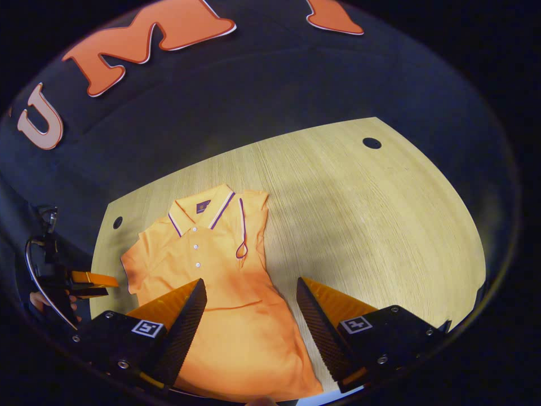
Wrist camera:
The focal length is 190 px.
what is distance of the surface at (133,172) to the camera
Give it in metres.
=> It's about 0.46m away.
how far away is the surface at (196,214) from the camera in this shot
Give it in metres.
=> Looks like 0.40m.
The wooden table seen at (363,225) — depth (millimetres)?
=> It's roughly 306mm from the lens.
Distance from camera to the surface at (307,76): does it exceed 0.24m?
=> Yep.
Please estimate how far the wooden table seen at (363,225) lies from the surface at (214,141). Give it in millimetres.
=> They're about 439mm apart.
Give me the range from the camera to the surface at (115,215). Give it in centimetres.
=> Its depth is about 48cm.
